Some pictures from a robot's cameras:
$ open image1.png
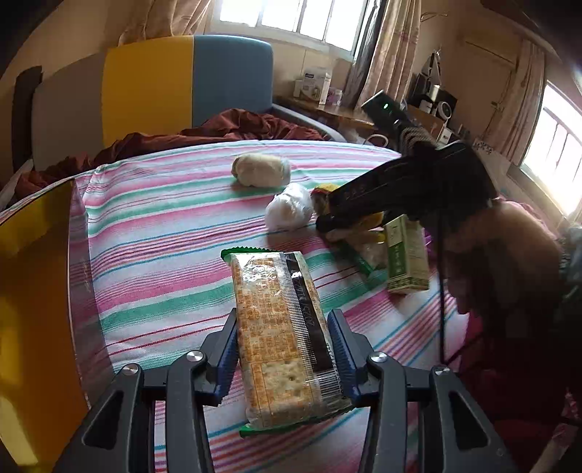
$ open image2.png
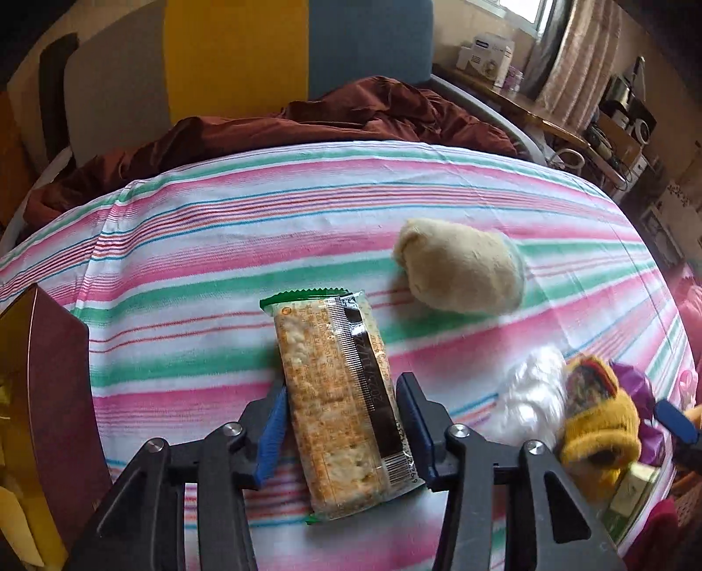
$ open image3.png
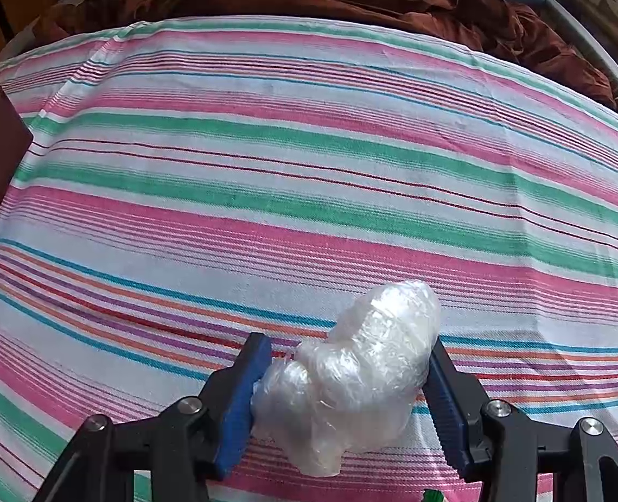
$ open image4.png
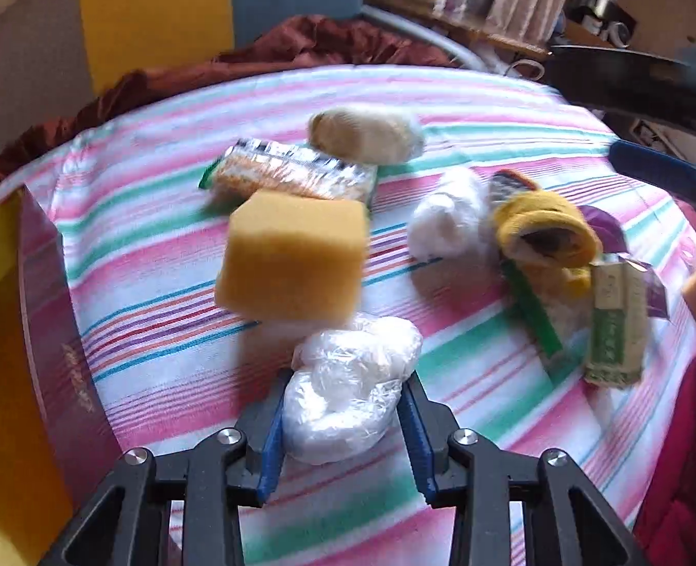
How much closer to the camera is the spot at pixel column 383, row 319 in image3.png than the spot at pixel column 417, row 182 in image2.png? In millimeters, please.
124
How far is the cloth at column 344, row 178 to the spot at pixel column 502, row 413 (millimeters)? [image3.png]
124
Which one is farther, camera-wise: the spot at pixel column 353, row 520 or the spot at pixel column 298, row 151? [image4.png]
spot at pixel column 298, row 151
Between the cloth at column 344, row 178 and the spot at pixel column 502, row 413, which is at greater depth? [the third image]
cloth at column 344, row 178
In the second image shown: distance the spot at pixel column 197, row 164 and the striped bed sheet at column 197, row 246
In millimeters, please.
119
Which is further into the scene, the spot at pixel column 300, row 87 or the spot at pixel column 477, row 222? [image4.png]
spot at pixel column 300, row 87
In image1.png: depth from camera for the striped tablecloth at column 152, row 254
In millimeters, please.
176
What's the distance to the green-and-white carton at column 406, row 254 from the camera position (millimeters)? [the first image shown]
177
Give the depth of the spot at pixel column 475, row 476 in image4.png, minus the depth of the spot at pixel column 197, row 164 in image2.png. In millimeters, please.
-148
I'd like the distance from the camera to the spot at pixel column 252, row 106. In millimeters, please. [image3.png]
183
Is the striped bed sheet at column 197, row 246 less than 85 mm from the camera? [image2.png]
No
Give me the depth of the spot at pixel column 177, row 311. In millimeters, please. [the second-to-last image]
127
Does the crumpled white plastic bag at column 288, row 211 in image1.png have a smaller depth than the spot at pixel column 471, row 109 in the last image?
Yes
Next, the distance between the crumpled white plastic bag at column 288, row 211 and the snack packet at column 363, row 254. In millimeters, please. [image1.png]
85
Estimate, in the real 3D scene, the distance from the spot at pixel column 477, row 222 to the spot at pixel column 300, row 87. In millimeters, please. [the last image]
242
